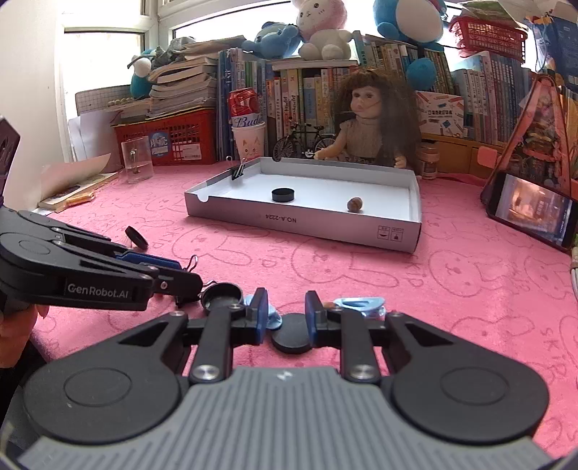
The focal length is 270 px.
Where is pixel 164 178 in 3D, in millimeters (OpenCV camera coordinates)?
(-280, -121, 574)

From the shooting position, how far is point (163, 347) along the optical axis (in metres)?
0.064

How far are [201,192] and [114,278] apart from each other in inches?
11.27

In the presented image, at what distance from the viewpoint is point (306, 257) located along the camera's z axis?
26.2cm

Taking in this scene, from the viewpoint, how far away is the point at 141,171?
0.560m

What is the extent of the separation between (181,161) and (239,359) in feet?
2.141

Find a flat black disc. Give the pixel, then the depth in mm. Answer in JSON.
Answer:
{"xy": [292, 338], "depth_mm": 168}

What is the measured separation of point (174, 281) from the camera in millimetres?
168

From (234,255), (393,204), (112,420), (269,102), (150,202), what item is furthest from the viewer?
(269,102)

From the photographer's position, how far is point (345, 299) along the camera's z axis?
0.639 ft

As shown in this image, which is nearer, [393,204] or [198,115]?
[393,204]

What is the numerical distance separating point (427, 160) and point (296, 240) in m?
0.362

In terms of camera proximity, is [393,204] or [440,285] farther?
[393,204]

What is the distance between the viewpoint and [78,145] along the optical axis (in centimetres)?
59.3

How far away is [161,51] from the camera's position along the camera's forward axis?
25.13 inches

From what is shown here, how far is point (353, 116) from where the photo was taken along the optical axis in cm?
49.6

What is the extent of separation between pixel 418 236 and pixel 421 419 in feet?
0.779

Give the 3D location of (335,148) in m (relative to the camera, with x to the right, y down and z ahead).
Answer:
(0.100, -0.163, 0.518)
